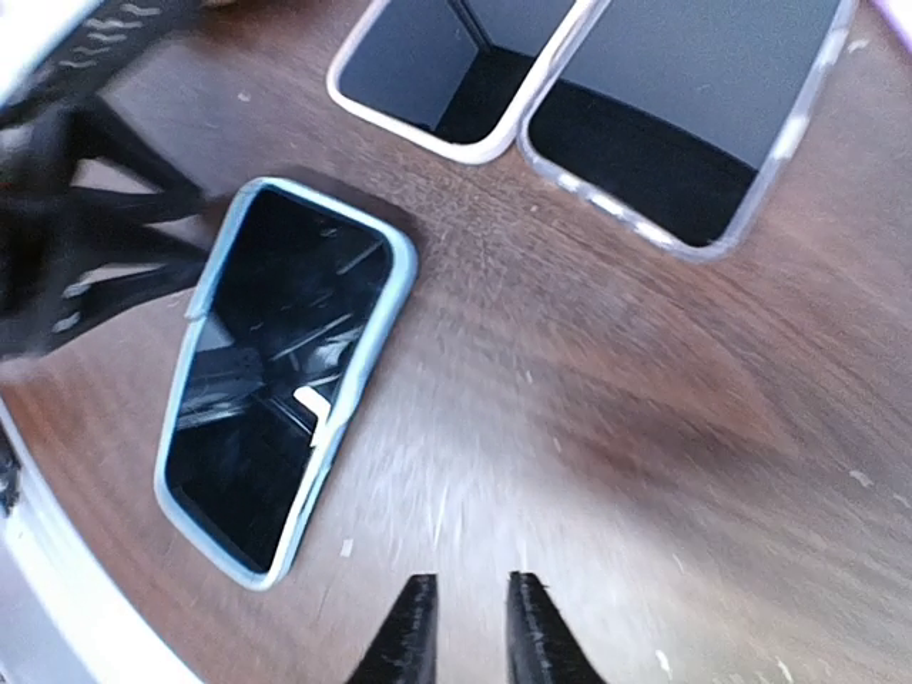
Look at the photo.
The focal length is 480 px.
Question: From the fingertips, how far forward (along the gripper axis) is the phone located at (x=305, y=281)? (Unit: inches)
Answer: 3.6

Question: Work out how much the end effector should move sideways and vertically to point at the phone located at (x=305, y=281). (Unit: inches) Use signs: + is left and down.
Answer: 2.2, -1.6

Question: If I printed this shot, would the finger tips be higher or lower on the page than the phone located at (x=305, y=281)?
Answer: lower

